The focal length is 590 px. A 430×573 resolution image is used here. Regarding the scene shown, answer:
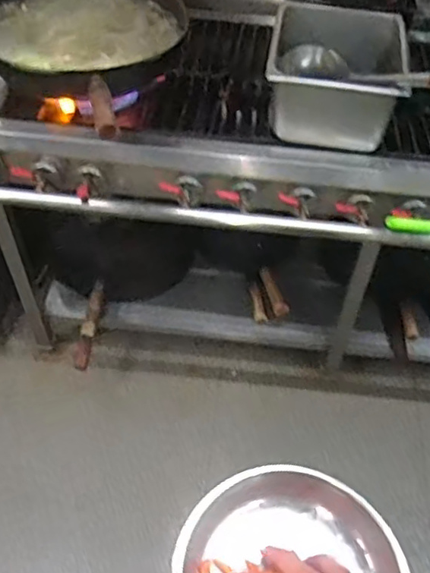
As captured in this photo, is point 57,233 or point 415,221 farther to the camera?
point 57,233

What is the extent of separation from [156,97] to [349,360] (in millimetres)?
877

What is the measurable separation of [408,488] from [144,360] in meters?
0.817

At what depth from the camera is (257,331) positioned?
166.4 cm

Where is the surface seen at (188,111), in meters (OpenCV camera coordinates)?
(-0.054, -0.364, 1.266)

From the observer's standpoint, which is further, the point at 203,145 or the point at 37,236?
the point at 37,236

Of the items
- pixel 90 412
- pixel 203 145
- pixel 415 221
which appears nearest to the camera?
pixel 415 221

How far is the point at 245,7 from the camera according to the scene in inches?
60.73

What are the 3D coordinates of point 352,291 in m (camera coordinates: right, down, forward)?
(0.360, 0.015, 1.536)

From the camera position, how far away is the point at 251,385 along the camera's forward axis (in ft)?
5.628

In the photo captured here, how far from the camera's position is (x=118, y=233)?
5.097 feet

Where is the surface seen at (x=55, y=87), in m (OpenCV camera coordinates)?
(-0.317, -0.395, 1.220)

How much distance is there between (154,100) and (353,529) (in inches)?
38.63

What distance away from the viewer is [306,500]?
22.25 inches

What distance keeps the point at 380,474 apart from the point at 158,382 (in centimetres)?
66.9

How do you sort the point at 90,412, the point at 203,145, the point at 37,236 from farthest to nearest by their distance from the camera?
the point at 90,412, the point at 37,236, the point at 203,145

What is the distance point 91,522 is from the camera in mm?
1450

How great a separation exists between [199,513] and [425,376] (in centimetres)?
127.1

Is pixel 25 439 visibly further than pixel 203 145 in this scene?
Yes

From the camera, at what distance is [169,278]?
1615 mm

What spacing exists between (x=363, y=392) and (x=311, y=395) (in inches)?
5.84

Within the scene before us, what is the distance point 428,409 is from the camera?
5.428 feet

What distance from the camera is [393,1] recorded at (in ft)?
4.918
